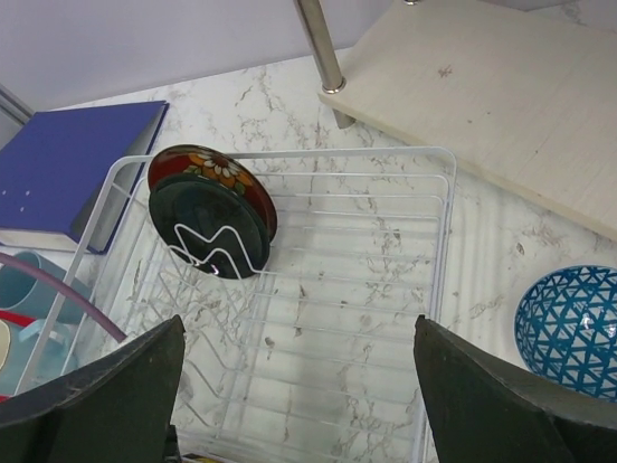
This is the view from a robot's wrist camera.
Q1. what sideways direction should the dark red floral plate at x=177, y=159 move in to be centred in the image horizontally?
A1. Right.

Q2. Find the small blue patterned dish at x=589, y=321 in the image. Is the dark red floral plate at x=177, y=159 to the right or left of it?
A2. Left.

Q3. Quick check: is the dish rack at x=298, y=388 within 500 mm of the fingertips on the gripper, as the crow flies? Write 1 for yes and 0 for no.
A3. 1

